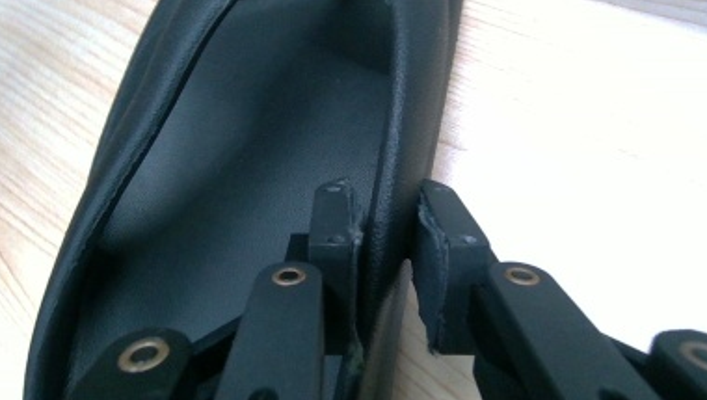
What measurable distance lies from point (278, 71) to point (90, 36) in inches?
4.44

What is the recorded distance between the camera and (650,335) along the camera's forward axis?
0.11 metres

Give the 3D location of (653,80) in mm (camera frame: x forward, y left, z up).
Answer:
(128, -95, 38)

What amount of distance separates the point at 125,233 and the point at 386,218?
0.374 feet

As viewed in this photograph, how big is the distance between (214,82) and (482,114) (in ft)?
0.35

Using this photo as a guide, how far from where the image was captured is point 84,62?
0.19 m

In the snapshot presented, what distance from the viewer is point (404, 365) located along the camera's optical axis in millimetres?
123

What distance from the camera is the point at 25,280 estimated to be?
167 millimetres

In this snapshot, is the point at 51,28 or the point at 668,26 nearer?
the point at 668,26

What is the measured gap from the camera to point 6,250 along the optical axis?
173 millimetres

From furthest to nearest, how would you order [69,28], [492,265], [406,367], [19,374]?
1. [69,28]
2. [19,374]
3. [406,367]
4. [492,265]

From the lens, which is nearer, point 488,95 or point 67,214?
point 488,95

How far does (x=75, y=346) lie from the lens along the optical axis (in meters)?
0.14

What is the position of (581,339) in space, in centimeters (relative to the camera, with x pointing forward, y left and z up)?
(5.6, -3.1, -1.9)

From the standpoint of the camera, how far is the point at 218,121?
160mm

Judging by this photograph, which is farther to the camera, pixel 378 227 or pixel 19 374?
pixel 19 374

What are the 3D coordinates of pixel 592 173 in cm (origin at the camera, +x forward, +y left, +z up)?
(12.5, -7.4, 0.8)

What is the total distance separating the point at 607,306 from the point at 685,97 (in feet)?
0.23

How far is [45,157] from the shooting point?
18.3 cm

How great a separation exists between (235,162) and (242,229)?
2.9 centimetres

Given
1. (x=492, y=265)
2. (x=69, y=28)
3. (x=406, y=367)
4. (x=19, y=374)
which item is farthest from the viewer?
(x=69, y=28)

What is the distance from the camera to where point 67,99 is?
0.19 meters

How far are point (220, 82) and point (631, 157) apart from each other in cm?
15.0
